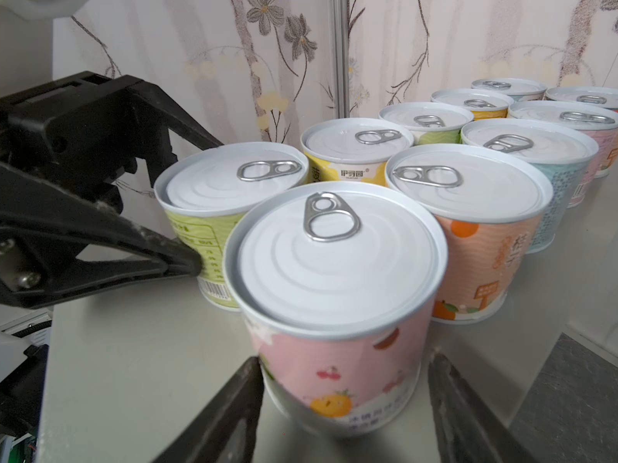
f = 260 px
Figure out the three-component gripper-frame offset to the pink can @ column 336, row 254.
1: 0.002 metres left, then 0.039 metres up, then 0.012 metres forward
2: 0.002 metres left, then 0.039 metres down, then 0.012 metres forward
1
